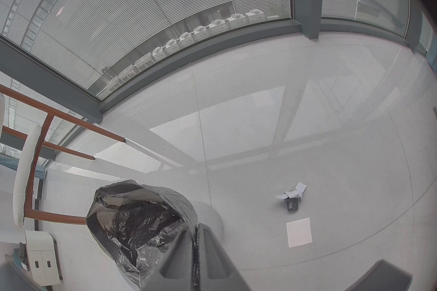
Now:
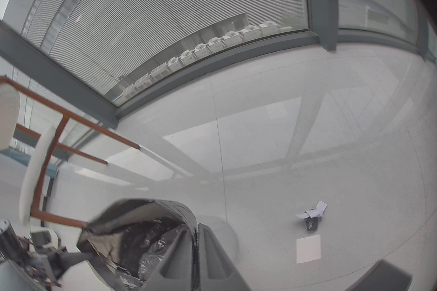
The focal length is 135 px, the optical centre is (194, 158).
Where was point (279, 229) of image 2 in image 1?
[265, 213]
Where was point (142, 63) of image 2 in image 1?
[125, 55]
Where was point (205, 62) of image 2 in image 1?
[189, 50]
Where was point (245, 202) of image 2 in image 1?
[231, 188]
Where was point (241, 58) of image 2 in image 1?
[226, 47]
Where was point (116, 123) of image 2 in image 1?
[100, 118]
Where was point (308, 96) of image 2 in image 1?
[292, 84]
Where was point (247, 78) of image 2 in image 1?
[231, 67]
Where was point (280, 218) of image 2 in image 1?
[266, 203]
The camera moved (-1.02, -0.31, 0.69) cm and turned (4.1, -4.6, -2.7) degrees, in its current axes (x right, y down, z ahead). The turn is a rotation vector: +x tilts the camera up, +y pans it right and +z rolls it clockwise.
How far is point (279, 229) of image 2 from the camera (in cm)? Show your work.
Match in image 1: (265, 213)
Lens distortion: too large to triangulate
Estimated depth ≈ 29.4 cm
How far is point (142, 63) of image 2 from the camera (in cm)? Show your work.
Match in image 1: (125, 55)
Lens distortion: too large to triangulate
Estimated depth ≈ 58.4 cm
